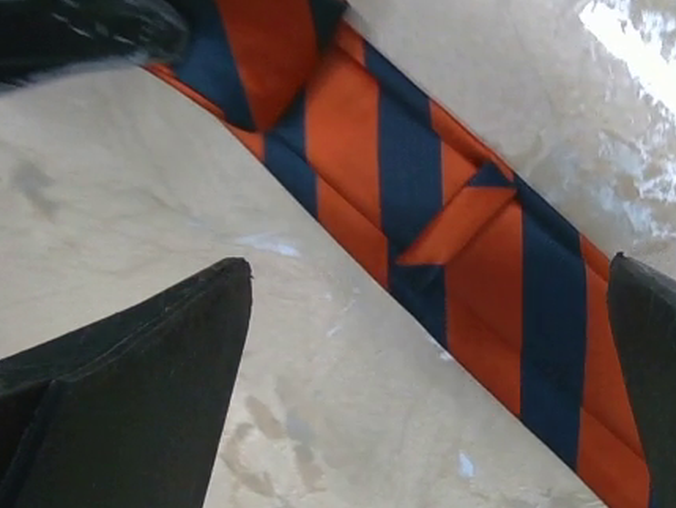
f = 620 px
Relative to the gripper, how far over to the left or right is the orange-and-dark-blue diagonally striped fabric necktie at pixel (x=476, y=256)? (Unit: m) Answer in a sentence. The horizontal offset in the image from the tool tip to the orange-and-dark-blue diagonally striped fabric necktie at pixel (x=476, y=256) is 0.015 m right.
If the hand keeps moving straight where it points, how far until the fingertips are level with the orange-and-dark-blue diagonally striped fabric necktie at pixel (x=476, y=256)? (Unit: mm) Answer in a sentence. Measured along the approach axis, the fingertips are short of the orange-and-dark-blue diagonally striped fabric necktie at pixel (x=476, y=256) by 26 mm.
